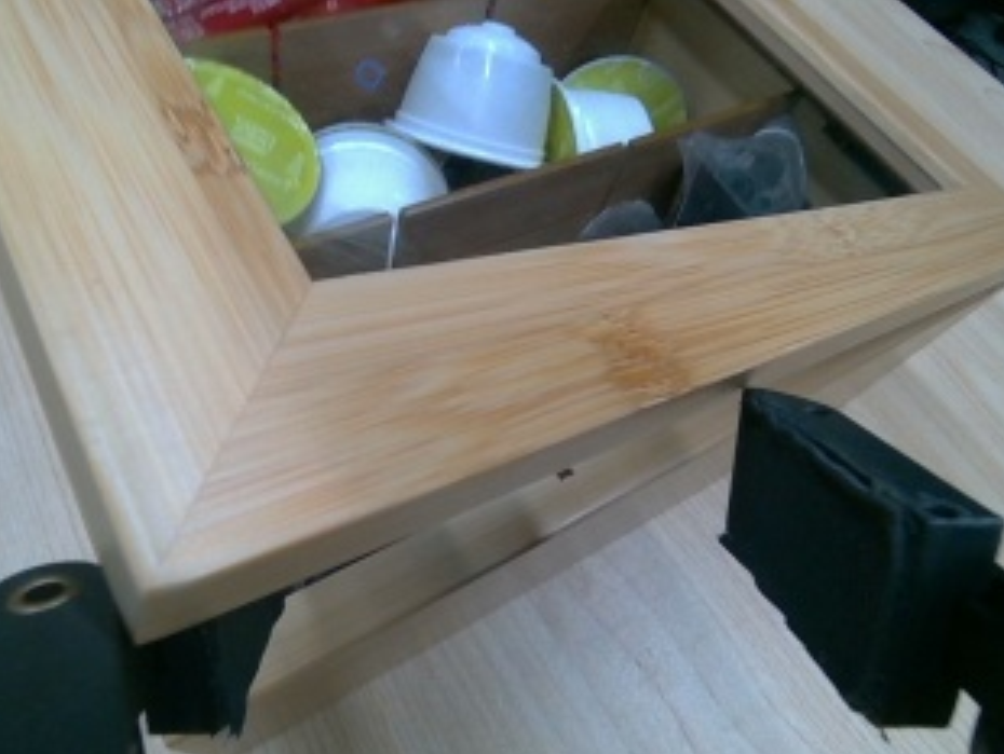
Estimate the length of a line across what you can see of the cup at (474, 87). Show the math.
Actual size: about 4.0 cm
Edge pixels: (415, 68), (547, 112)
Size in pixels = sqrt((547 - 415)^2 + (112 - 68)^2) = 139 px
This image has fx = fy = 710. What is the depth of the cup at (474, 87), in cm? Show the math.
Depth = focal length * actual size / size in pixels = 710 * 4.0 / 139 = 20.4 cm
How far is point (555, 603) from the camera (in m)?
0.197
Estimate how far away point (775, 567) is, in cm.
8.5
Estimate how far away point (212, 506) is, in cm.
6.1
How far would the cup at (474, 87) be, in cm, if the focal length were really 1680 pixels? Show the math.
Depth = focal length * actual size / size in pixels = 1680 * 4.0 / 139 = 48.3 cm
